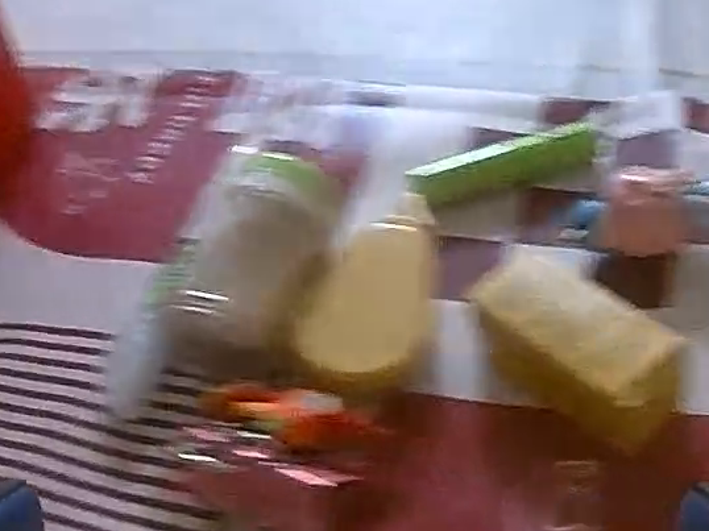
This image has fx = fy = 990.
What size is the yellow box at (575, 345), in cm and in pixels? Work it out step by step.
Actual span ~ 7.6 cm
Edges: (479, 283), (674, 410)
Span in pixels = sqrt((674 - 479)**2 + (410 - 283)**2) = 233 px
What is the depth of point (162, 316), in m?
0.328
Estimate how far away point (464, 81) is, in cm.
44.9
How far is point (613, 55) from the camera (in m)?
0.450
